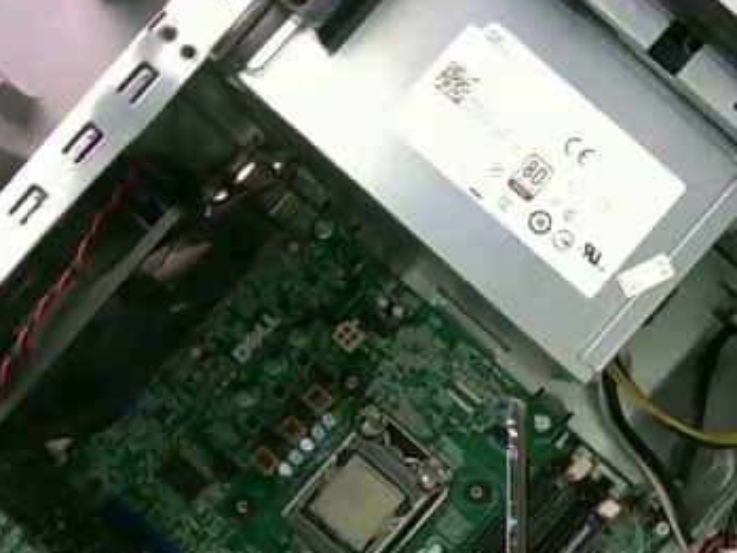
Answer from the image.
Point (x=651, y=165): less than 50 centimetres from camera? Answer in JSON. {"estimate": true}
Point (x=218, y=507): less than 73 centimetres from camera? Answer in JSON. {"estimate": true}
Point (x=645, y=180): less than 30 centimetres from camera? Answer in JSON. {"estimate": true}
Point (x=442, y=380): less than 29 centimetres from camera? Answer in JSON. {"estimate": false}
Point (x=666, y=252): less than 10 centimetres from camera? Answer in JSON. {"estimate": false}
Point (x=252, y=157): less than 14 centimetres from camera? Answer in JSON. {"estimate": false}
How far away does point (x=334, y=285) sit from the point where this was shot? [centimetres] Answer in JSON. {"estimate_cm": 38.5}
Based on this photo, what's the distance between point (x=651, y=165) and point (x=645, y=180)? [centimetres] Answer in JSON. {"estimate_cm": 0.5}
